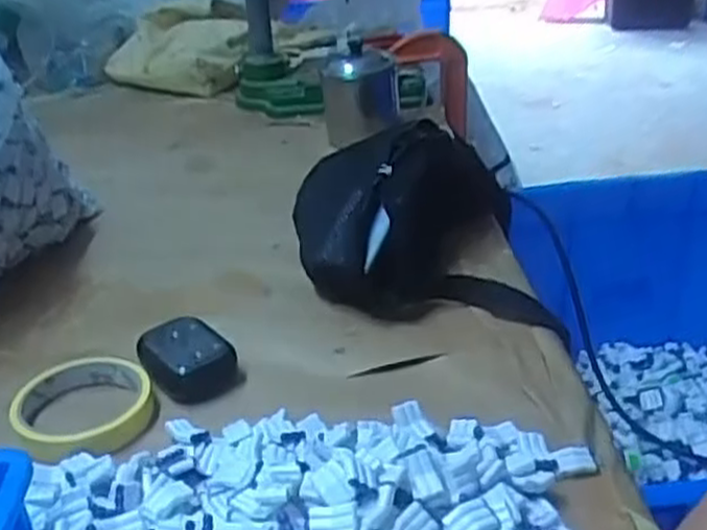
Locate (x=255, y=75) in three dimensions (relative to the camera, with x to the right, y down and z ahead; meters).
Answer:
(-0.146, -0.281, 1.187)

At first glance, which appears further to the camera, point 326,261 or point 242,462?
point 326,261

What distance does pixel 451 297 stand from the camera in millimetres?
640

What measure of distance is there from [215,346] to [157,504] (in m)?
0.18

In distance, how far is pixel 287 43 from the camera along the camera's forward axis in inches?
57.59

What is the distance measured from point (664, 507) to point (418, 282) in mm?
242

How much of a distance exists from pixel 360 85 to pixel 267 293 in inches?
14.16

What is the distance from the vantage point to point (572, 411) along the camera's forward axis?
0.52 meters

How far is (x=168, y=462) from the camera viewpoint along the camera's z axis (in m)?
0.45

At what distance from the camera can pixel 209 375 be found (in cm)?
55.6

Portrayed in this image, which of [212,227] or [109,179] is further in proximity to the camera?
[109,179]

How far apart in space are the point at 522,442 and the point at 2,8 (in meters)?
1.25

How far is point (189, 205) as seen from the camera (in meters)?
0.91

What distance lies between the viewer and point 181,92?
4.133ft

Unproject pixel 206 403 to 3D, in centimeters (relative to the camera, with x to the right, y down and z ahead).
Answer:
(-10.3, 9.6, 55.6)

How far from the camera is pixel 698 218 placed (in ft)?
3.25

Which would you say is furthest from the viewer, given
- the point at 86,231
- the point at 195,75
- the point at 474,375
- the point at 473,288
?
the point at 195,75

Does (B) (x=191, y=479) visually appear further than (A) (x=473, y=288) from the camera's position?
No

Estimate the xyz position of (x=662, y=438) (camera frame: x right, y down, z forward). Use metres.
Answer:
(0.325, 0.183, 0.859)

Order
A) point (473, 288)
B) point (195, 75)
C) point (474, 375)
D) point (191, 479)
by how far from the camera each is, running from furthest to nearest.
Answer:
point (195, 75)
point (473, 288)
point (474, 375)
point (191, 479)

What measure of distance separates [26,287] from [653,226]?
0.70 meters

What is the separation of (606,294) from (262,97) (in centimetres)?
55.1

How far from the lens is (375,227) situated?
64.0cm
